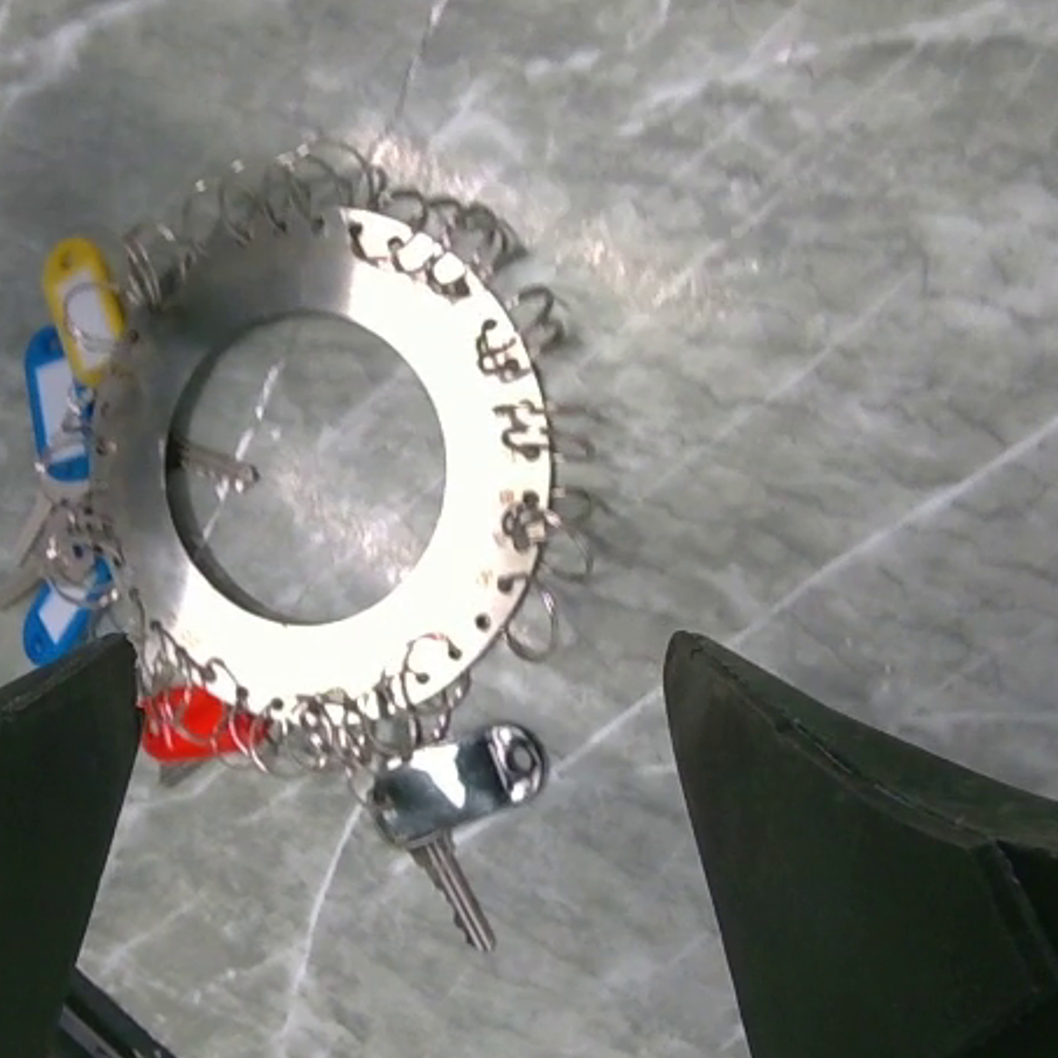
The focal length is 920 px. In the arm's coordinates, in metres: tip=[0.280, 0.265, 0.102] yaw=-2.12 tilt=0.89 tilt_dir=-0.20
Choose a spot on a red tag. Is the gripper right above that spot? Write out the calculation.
Red tag: pixel (188, 727)
Where the gripper would land: (555, 597)
Error right in the image ≈ -0.110 m
Error up in the image ≈ -0.044 m
Image right, in the arm's axes = (cos(yaw), sin(yaw)) = (cos(-2.12), sin(-2.12)) = (-0.522, -0.853)
Image up, in the arm's axes = (-sin(yaw), cos(yaw)) = (0.853, -0.522)
Move = error right × image right + error up × image up = -0.110 × (-0.522, -0.853) + (-0.044) × (0.853, -0.522) = (0.020, 0.117) m
Goal = tip + move = (0.280, 0.265) + (0.020, 0.117) = (0.300, 0.382) m
Length of the move = √(0.020² + 0.117²) = 0.119 m
Lined up (within 0.02 m)? 0.119 ≥ 0.02, so no
